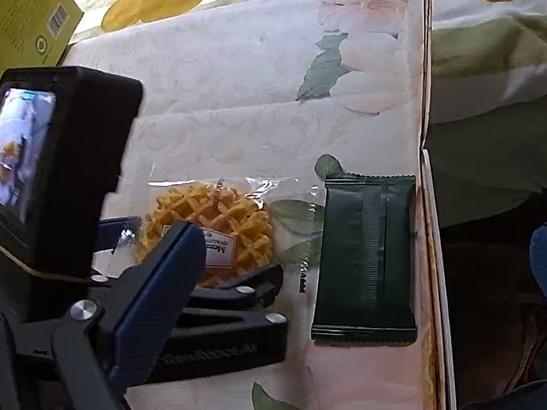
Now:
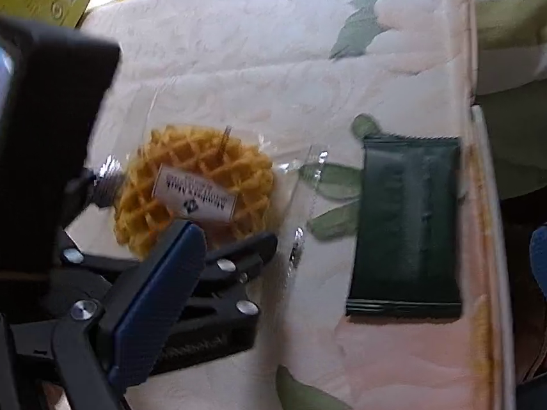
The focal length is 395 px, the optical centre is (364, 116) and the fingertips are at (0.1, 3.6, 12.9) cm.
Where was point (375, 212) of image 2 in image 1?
[337, 246]
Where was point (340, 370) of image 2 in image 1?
[309, 388]
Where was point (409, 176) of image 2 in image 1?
[367, 213]
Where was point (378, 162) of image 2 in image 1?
[339, 200]
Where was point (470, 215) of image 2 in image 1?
[420, 250]
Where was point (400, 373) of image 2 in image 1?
[363, 391]
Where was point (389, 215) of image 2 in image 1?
[350, 249]
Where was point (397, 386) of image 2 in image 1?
[360, 402]
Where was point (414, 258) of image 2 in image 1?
[373, 288]
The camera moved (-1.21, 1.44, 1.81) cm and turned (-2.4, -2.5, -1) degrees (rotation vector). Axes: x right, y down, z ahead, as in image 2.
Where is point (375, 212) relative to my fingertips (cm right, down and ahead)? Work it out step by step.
Same point in image 1: (337, 246)
Lens distortion: small
With the camera's turn undone = (337, 246) rotated by (2.4, 2.5, 1) degrees = (352, 227)
Parallax in x = 352 - 375 = -23 px
Pixels from centre = 352 - 364 = -12 px
Depth = (focal length * move right - pixels from centre * move ahead) / parallax = (395 * (-1.21) - (-12) * 1.81) / (-23) = (-477.95 - (-21.72)) / (-23) = -456.23 / (-23) = 19.8 cm
Right of the camera = (x - centre x) * depth / focal length = (375 - 364) * 19.8 / 395 = 0.6 cm
Down from the camera = (y - centre y) * depth / focal length = (212 - 116) * 19.8 / 395 = 4.8 cm
Offset = (right, down, depth) - fingertips = (0.6, 4.8, 19.8) - (0.1, 3.6, 12.9) = (0.5, 1.2, 6.9) cm
Would closing now pinch that exact spot? no
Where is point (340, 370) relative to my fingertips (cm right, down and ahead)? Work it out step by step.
Same point in image 1: (309, 388)
Lens distortion: too large to triangulate
Estimated depth ~ 15.3 cm
Right of the camera ~ -1.1 cm
Down from the camera ~ 11.6 cm
Offset = (right, down, depth) - fingertips = (-1.1, 11.6, 15.3) - (0.1, 3.6, 12.9) = (-1.2, 8.0, 2.4) cm
Would closing now pinch that exact spot? no
